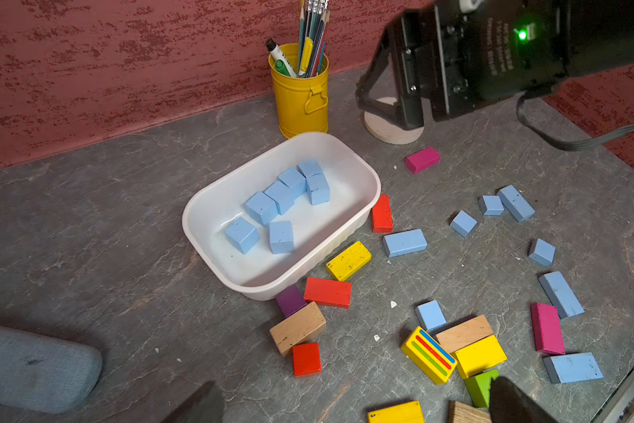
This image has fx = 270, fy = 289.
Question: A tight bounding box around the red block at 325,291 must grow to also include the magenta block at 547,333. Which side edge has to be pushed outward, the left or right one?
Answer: Right

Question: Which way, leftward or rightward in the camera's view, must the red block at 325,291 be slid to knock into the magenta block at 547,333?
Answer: Rightward

